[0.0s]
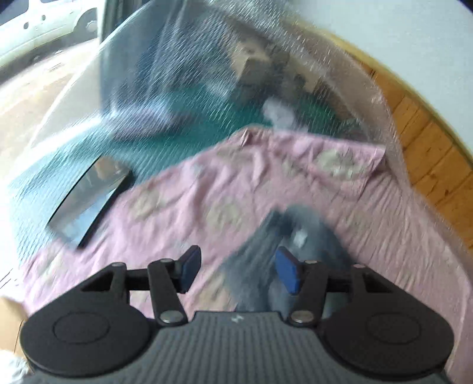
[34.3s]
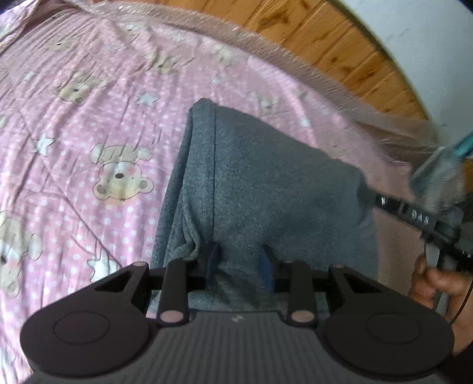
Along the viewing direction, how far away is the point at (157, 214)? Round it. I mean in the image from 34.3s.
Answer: 17 cm
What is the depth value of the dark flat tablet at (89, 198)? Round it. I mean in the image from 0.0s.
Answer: 30 cm
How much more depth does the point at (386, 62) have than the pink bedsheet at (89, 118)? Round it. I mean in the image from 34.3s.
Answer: 19 cm
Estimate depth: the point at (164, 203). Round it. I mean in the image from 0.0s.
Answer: 33 cm
